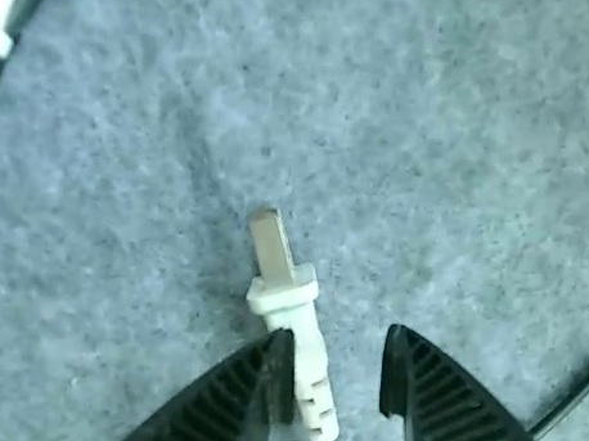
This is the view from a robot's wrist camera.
farther from camera: the spot at (81, 89) or the spot at (480, 418)? Reply in plain English.
It's the spot at (81, 89).

What's the range from the camera to the spot at (172, 59)? Reply in plain English.
13.0 centimetres.

How far is the spot at (118, 124) from me, looking through this camera? Reply in plain English.
13.0 centimetres or so.

